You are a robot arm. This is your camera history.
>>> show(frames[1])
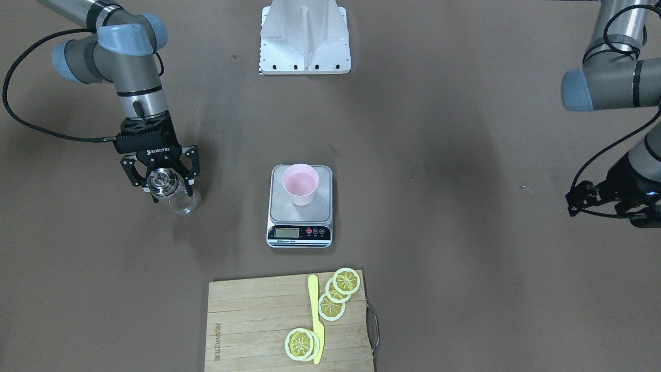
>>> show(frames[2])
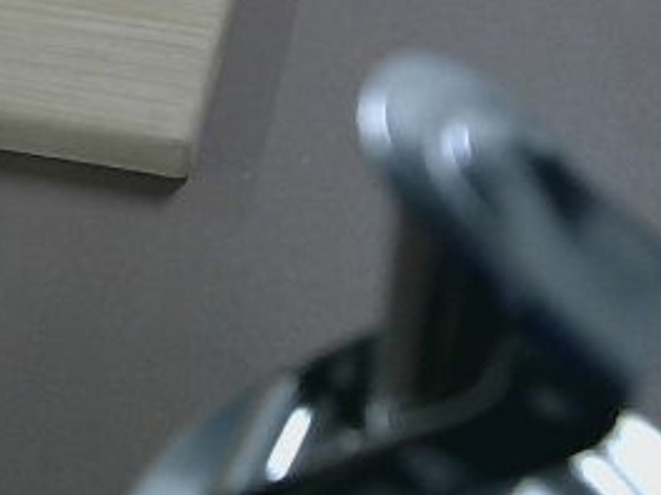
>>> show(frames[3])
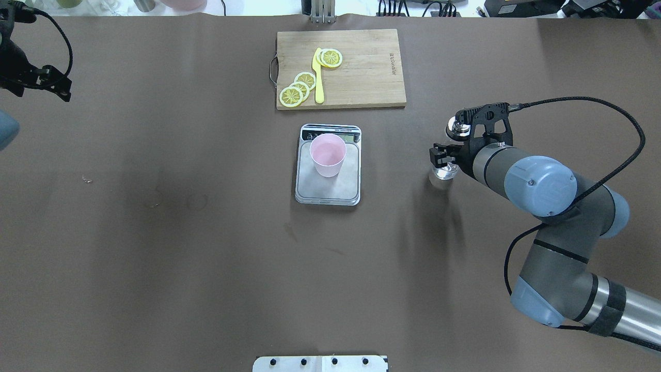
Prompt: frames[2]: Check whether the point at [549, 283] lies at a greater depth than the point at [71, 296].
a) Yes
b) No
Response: b

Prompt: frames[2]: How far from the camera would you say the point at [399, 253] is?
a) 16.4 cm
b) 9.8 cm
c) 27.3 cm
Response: a

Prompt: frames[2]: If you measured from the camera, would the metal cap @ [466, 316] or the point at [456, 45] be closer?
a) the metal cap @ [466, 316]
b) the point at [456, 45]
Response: a

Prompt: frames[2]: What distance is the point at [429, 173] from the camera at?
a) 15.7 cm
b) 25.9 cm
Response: a

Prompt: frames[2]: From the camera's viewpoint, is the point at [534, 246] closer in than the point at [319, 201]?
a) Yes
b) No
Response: a

